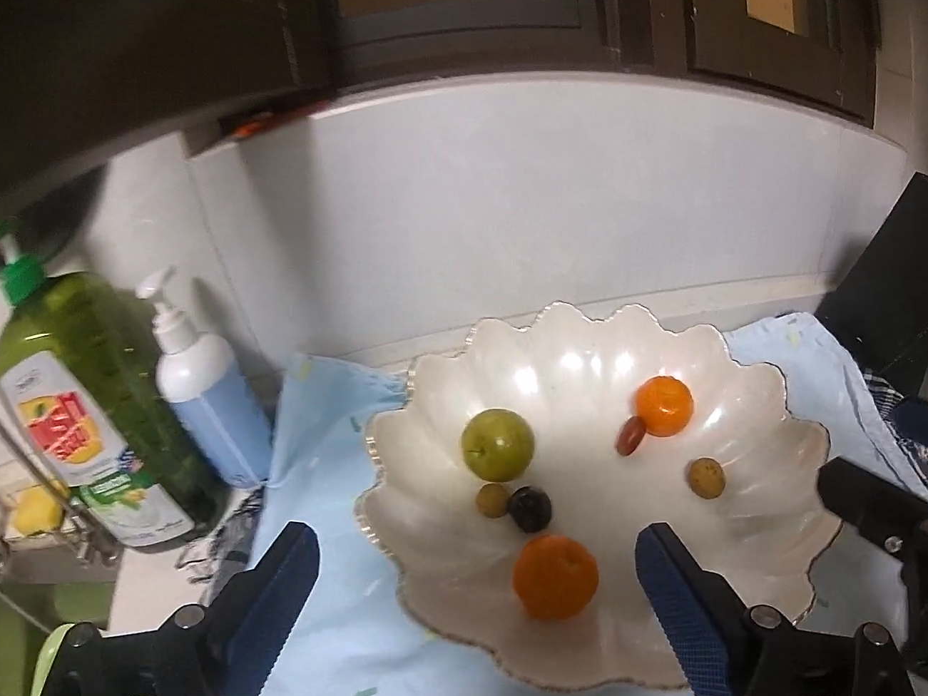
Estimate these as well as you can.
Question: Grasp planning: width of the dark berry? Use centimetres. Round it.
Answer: 3 centimeters.

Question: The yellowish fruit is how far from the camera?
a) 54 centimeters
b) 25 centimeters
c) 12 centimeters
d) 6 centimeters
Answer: b) 25 centimeters

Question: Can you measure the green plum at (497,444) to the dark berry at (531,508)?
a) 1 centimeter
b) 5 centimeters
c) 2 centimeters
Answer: b) 5 centimeters

